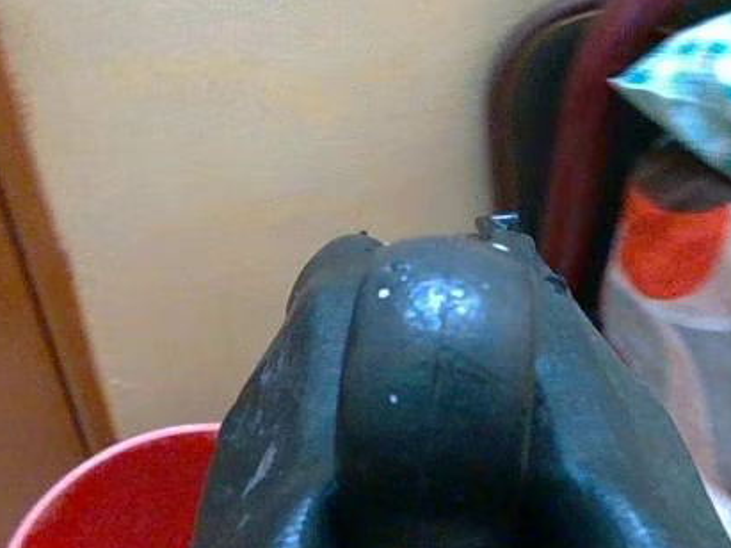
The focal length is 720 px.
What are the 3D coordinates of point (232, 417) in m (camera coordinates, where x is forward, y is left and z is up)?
(0.073, 0.013, -0.014)

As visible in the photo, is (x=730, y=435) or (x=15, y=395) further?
(x=15, y=395)

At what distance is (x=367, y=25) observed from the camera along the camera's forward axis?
2.044ft

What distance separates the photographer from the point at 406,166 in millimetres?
713

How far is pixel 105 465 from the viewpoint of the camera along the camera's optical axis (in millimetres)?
686

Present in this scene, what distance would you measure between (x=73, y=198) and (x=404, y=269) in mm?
648

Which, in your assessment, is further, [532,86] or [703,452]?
[532,86]

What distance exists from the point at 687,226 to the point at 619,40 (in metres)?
0.155

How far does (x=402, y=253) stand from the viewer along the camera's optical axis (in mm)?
66

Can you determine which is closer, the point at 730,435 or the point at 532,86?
the point at 730,435

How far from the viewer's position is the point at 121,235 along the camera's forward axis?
0.684 metres

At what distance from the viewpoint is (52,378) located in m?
0.758

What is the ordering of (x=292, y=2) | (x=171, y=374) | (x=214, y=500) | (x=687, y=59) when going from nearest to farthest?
(x=214, y=500) < (x=687, y=59) < (x=292, y=2) < (x=171, y=374)

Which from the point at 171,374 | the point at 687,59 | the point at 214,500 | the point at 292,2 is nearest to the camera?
the point at 214,500

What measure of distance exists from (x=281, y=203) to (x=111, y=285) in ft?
0.601

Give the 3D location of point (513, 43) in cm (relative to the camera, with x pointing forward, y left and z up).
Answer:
(62.8, -13.1, 20.4)

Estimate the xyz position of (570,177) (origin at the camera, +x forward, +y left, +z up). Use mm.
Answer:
(630, -180, 86)

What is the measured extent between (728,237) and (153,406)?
1.953 feet

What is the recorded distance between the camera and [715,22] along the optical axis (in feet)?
1.677

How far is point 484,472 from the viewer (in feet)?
0.193

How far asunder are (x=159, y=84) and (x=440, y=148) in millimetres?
271

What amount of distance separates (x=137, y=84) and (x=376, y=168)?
0.232 meters

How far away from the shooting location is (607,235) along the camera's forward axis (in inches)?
25.81
